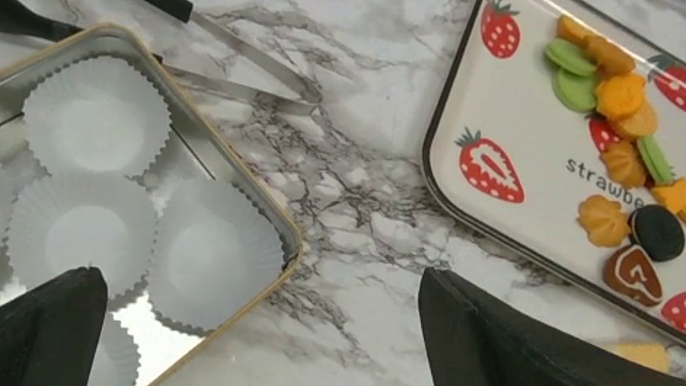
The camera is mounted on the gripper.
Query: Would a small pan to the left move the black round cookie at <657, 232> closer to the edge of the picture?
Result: yes
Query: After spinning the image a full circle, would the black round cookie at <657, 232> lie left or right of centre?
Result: right
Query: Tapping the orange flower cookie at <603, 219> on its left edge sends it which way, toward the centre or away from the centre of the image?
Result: away from the centre
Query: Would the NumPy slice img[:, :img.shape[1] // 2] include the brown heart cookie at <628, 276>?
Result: no
